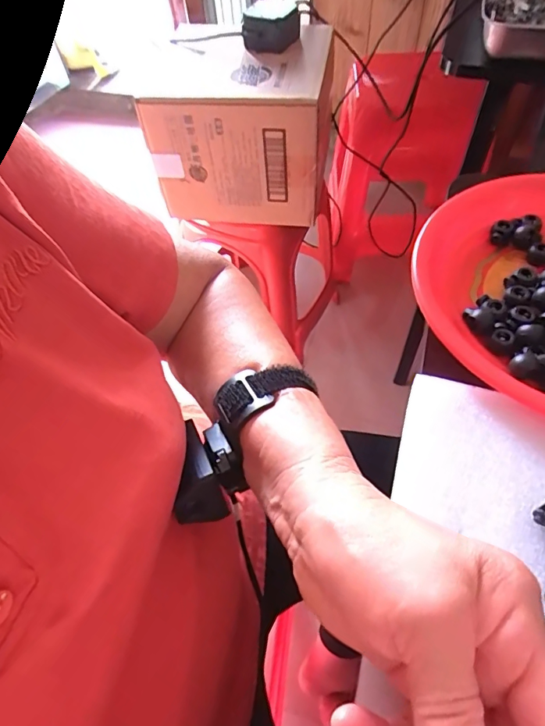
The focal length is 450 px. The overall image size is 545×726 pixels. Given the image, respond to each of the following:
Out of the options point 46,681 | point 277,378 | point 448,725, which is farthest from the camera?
point 277,378

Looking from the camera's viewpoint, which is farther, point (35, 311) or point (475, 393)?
point (475, 393)

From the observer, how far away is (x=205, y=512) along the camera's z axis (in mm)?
259

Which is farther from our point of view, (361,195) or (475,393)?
(361,195)

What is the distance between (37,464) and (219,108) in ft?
2.117

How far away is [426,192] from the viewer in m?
1.330

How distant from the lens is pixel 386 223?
112.9 centimetres

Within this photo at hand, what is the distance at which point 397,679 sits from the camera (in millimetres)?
197

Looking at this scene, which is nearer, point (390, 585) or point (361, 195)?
point (390, 585)

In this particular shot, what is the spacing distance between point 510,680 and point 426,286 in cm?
23.5

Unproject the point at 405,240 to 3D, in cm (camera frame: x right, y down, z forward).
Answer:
(33.2, -30.6, 112.6)

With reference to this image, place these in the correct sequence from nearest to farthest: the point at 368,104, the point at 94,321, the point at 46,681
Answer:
1. the point at 46,681
2. the point at 94,321
3. the point at 368,104

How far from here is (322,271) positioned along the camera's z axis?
1267 millimetres

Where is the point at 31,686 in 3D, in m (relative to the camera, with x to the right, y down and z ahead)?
(-0.089, 0.120, 0.167)

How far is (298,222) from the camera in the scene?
2.693ft

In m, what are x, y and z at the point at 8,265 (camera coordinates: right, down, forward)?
(-0.115, -0.043, 0.197)

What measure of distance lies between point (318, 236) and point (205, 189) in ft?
1.502

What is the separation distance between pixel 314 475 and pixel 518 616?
0.301 ft

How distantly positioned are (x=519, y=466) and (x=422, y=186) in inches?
49.67

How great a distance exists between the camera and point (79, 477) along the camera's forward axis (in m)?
0.196

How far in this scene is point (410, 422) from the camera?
0.927 ft

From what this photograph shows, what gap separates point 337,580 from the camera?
174 millimetres

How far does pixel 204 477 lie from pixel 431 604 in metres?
0.136
